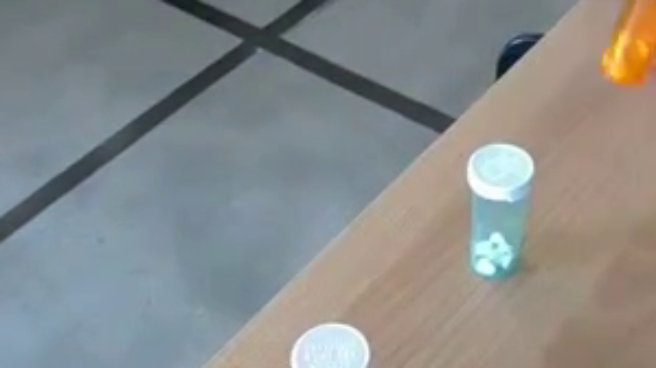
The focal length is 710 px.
If the image is revealed gradually from the bottom up, which of the pink bottle at x=332, y=347 or the white cap at x=501, y=163 appears first?
Answer:
the pink bottle
An instruction says 'move ___ from the pink bottle at x=332, y=347 to reach the white cap at x=501, y=163' in the camera's view. Which word would make it wrong, left or right?
Answer:
left
If something were placed exactly halfway between the pink bottle at x=332, y=347 and the white cap at x=501, y=163, would it appear to the left of the pink bottle at x=332, y=347?
Answer:
no
If the photo were rotated 90 degrees clockwise, which would be further right: the pink bottle at x=332, y=347 or the white cap at x=501, y=163?
Answer:
the white cap
